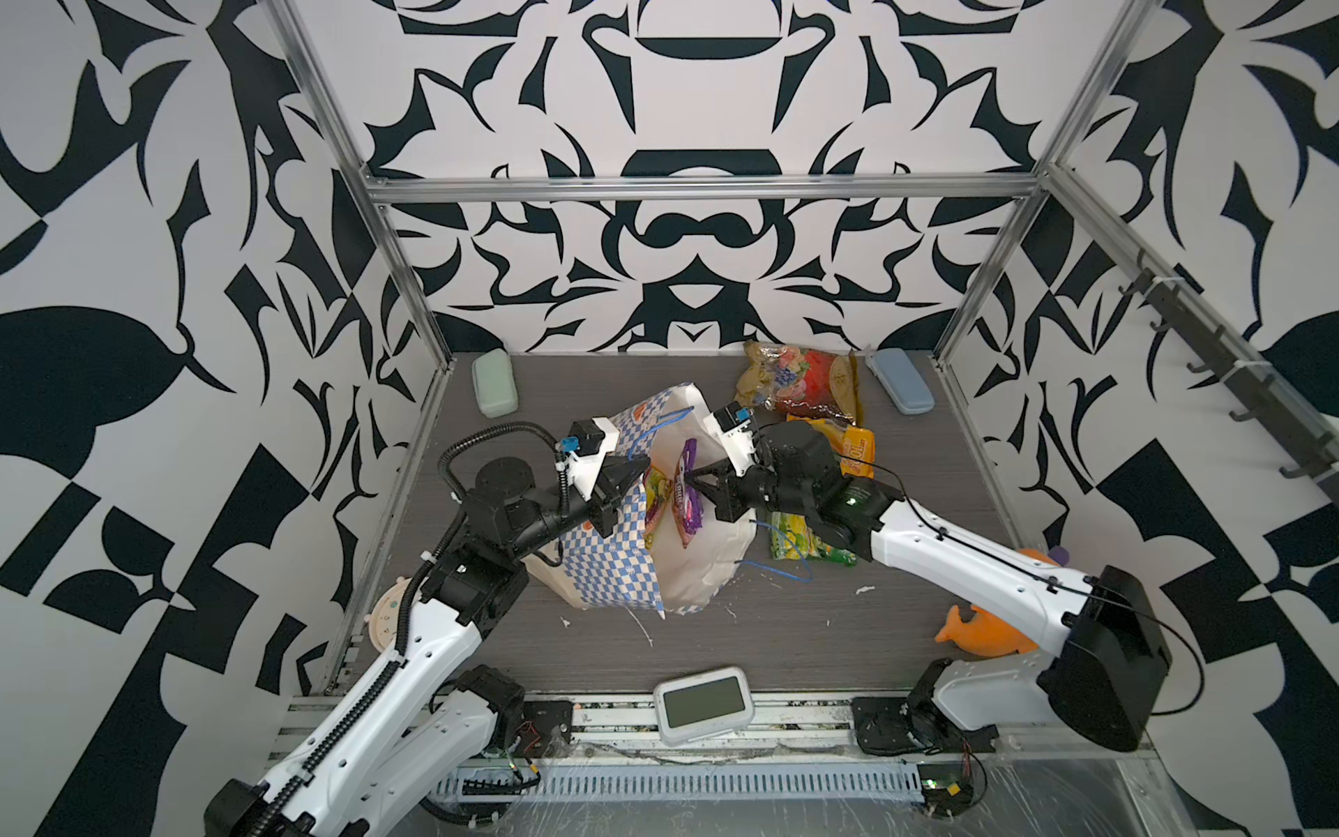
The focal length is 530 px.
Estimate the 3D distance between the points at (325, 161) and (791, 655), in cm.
111.4
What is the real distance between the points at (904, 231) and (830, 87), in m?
0.326
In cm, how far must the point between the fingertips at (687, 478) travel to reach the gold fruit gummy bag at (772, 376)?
45.7
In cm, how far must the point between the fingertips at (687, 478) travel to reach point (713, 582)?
15.2
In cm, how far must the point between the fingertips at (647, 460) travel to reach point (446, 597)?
27.9
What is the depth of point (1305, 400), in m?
0.560
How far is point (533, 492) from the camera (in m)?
0.522
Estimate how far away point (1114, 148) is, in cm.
80.8
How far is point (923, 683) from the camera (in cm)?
68.3
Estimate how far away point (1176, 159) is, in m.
0.709
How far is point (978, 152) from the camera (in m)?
0.922
